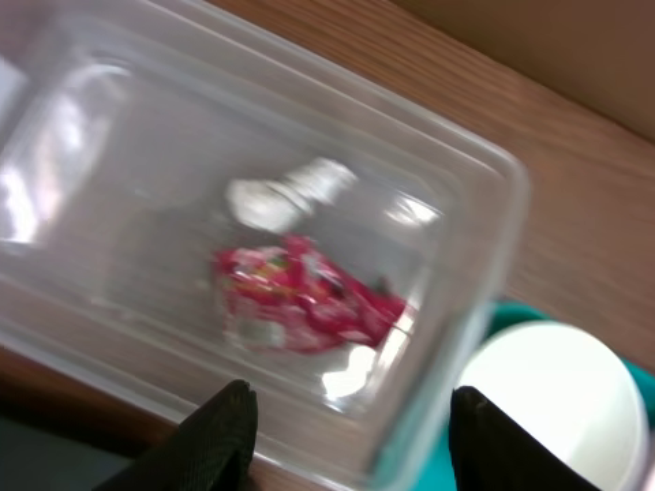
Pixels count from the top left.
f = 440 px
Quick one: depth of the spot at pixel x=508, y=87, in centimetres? 34
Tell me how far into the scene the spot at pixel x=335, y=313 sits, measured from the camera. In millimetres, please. 301
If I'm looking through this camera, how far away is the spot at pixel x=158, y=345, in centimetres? 31
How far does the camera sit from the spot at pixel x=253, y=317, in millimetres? 307
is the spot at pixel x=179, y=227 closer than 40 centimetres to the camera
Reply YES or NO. YES.
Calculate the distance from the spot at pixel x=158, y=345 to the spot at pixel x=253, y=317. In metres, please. 0.07
